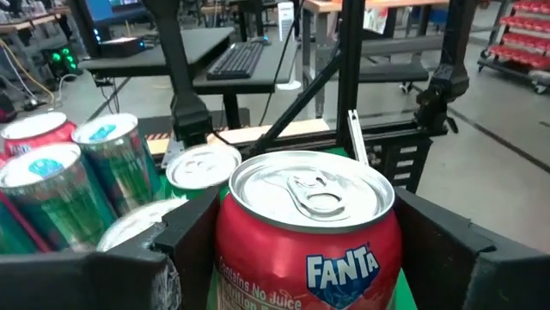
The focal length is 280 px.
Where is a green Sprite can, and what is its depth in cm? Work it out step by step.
Position in the image: (199, 170)
Opposite edges: (167, 184), (237, 151)
Apparent span = √((237 - 167)² + (184 - 151)²) = 77 px
Physical span ≈ 5.6 cm
Depth = focal length · physical span / apparent span = 280 · 5.6 / 77 = 20.4 cm
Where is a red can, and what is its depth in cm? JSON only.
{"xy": [46, 128], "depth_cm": 27.4}
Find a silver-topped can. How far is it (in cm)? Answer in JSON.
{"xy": [132, 224], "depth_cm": 15.4}
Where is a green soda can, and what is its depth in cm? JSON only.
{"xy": [50, 186], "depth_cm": 18.7}
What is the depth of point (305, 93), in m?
0.62
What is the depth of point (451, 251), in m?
0.07
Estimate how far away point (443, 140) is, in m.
2.32
